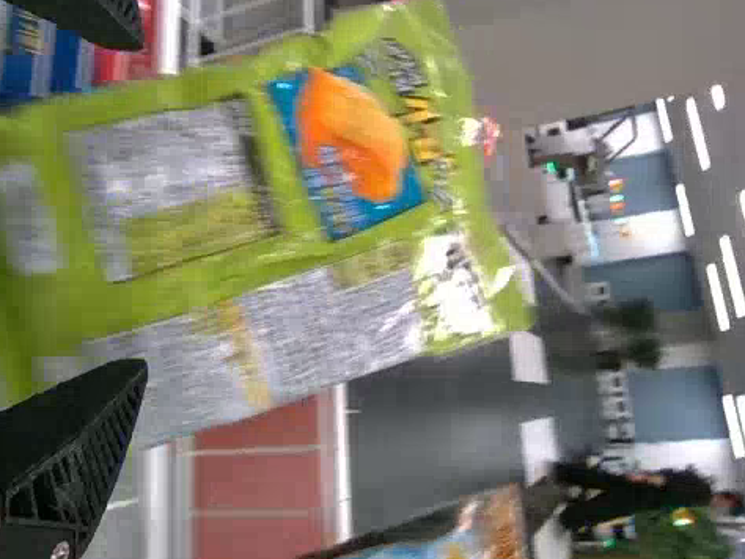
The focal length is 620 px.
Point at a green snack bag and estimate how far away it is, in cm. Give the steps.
Location: (266, 225)
Endpoints: (177, 77), (265, 408)
Size in pixels = √((265 - 177)² + (408 - 77)²) = 342 px
True size ≈ 11.9 cm
Distance from the camera = focal length × true size / size in pixels = 620 × 11.9 / 342 = 21.6 cm
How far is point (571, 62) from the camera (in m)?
1.932
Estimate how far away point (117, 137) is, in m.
0.209
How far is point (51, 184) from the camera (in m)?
0.207
